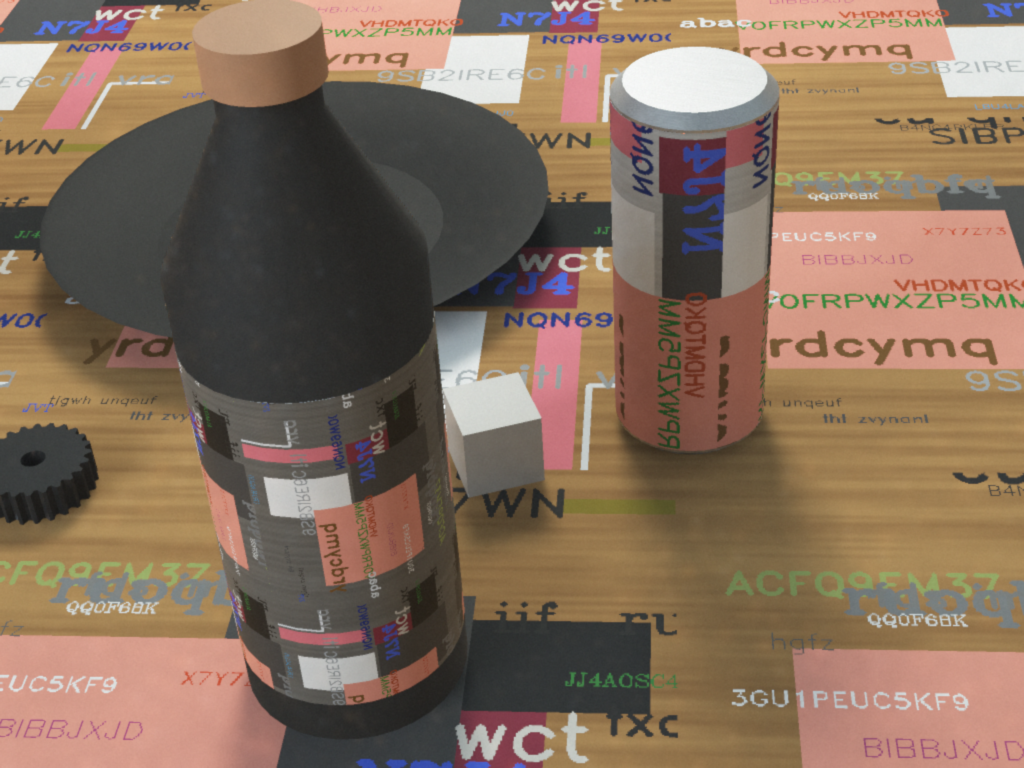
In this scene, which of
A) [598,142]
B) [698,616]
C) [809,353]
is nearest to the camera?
[698,616]

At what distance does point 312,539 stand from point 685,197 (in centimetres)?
16.3

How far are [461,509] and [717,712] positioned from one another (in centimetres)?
12.2

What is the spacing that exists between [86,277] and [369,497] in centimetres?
27.6

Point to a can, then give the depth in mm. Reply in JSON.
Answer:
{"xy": [692, 245], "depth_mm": 508}

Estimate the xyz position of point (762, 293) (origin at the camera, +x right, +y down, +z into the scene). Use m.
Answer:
(0.083, -0.030, 0.533)

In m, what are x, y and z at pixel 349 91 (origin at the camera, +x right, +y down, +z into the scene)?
(-0.077, -0.139, 0.763)

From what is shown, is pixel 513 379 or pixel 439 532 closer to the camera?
pixel 439 532

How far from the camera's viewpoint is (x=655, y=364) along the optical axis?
21.29 inches

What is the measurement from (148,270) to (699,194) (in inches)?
10.67

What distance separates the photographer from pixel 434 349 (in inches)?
16.59

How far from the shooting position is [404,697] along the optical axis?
46.6 centimetres

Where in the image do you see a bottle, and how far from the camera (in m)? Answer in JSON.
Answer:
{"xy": [314, 391], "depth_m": 0.394}

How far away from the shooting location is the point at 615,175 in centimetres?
51.4

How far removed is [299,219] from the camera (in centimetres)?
37.8

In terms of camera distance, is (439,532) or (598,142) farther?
(598,142)

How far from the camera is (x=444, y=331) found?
2.077ft

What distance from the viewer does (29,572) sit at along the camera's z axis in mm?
535

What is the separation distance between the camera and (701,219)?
502mm
